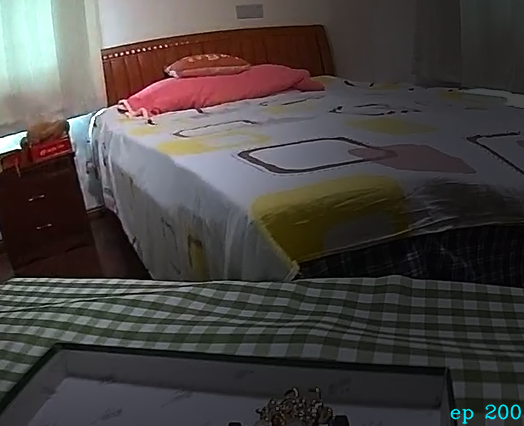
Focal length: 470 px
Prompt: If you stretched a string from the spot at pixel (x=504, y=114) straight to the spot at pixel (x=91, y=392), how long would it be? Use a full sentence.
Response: The spot at pixel (x=504, y=114) and the spot at pixel (x=91, y=392) sit about 4.5 ft from each other.

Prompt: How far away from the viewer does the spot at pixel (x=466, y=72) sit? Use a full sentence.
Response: The z-distance from the camera to the spot at pixel (x=466, y=72) is 5.8 ft.

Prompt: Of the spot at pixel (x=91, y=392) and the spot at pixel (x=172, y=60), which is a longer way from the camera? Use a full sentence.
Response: From the camera's viewpoint, the farther of the spot at pixel (x=91, y=392) and the spot at pixel (x=172, y=60) is the spot at pixel (x=172, y=60).

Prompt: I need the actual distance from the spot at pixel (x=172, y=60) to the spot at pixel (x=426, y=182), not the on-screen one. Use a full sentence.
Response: The spot at pixel (x=426, y=182) lies at a distance from the spot at pixel (x=172, y=60) of about 7.0 ft.

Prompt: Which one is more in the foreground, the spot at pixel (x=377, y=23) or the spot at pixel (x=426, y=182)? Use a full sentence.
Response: Of the spot at pixel (x=377, y=23) and the spot at pixel (x=426, y=182), the one in front from the camera's view is the spot at pixel (x=426, y=182).

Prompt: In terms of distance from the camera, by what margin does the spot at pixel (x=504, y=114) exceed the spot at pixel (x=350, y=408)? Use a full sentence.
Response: Taking the spot at pixel (x=350, y=408) as the reference, the spot at pixel (x=504, y=114) is farther away by 3.2 ft.

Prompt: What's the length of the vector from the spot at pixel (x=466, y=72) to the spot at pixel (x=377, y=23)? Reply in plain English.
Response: Straight-line distance, the spot at pixel (x=466, y=72) to the spot at pixel (x=377, y=23): 2.7 ft.

